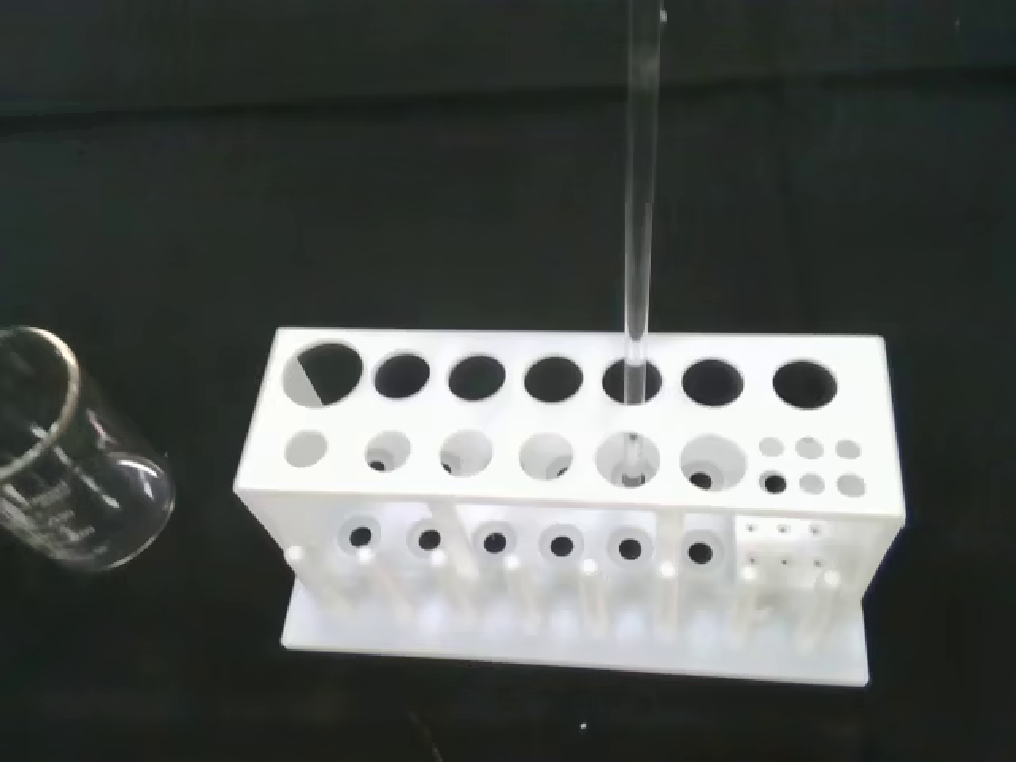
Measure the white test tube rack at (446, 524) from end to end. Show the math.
Physical size: about 22.6 cm
Endpoints: (240, 496), (903, 512)
Size in the image = sqrt((903 - 240)^2 + (512 - 496)^2) = 663 px
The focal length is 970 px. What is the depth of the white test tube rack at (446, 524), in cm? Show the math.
Distance from the camera = focal length * physical size / size in the image = 970 * 22.6 / 663 = 33.1 cm
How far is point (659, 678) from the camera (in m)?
0.38
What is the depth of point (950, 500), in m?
0.41
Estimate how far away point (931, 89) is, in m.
0.54
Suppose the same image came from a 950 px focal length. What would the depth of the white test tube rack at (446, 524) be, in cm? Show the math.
Distance from the camera = focal length * physical size / size in the image = 950 * 22.6 / 663 = 32.4 cm
